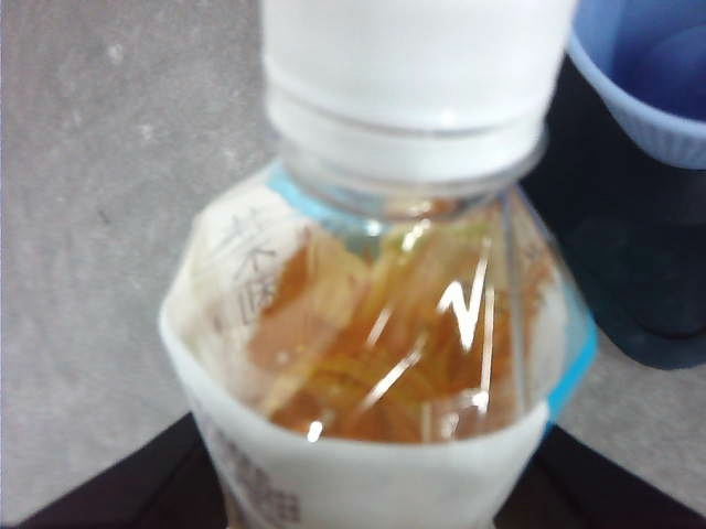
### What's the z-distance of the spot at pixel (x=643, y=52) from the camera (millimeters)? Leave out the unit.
206

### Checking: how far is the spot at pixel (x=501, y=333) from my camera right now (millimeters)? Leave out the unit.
211

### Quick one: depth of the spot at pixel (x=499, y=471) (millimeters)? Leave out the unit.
77

